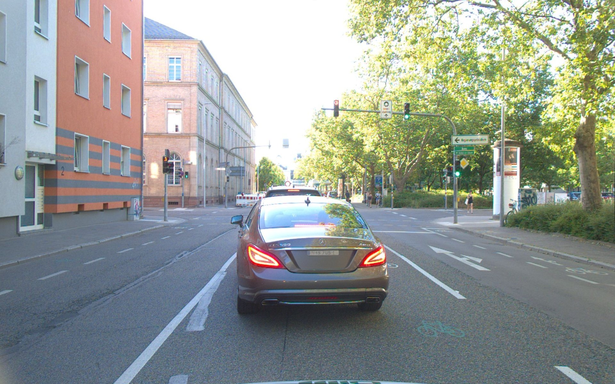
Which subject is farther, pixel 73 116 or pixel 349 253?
pixel 73 116

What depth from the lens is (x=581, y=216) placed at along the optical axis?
16.8 metres

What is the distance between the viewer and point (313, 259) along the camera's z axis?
5.71m

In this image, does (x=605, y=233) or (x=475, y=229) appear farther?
(x=475, y=229)

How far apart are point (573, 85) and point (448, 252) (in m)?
7.62

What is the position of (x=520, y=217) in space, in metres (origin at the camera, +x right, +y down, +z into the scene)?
(8.67, 1.15, 21.60)

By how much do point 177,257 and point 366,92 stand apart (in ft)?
132

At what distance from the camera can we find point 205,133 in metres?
44.5

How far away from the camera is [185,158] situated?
44123mm

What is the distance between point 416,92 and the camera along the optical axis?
148 ft

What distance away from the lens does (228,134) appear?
60829 millimetres

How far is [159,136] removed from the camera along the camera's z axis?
44.0 meters

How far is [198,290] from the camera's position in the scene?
27.0ft

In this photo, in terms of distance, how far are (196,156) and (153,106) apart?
216 inches

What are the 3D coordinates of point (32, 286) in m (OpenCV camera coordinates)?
(-4.65, 1.55, 8.59)

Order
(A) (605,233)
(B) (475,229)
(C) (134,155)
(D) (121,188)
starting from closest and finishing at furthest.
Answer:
(A) (605,233) < (B) (475,229) < (D) (121,188) < (C) (134,155)

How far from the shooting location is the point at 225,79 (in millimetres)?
57546

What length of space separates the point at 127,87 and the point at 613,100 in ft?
69.5

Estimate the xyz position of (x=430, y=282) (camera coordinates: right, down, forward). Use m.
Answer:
(2.05, 1.54, 8.94)

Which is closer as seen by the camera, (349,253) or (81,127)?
(349,253)

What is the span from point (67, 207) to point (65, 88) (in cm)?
402

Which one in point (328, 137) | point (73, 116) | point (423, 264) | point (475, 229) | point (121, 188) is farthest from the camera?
point (328, 137)

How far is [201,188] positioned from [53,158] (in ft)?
97.2
